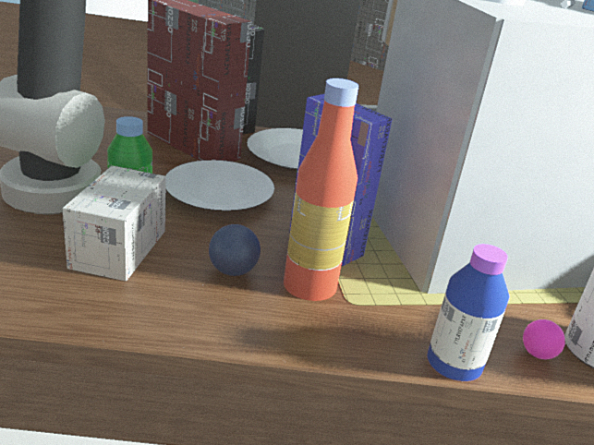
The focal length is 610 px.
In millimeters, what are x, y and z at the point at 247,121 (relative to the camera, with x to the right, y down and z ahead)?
(-84, -171, 1033)

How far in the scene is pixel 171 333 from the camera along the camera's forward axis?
0.585 m

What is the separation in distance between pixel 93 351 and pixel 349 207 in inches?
11.02

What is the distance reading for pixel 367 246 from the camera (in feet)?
2.513

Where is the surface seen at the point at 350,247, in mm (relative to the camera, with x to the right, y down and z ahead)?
(63, 30, 714)

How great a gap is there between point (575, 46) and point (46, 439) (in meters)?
0.546

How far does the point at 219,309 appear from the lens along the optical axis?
625mm

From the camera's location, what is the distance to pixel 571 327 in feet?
2.071

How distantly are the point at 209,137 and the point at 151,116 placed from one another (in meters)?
0.137

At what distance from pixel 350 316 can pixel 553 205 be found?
0.256 m

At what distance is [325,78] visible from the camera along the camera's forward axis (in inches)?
114.49

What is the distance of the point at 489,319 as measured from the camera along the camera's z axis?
539mm

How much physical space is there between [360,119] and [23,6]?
1.281 feet

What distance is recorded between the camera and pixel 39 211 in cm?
73.6

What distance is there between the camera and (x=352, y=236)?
0.706 metres

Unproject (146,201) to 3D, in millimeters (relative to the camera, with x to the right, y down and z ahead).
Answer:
(-162, -22, 659)

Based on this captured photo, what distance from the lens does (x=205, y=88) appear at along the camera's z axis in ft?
2.849
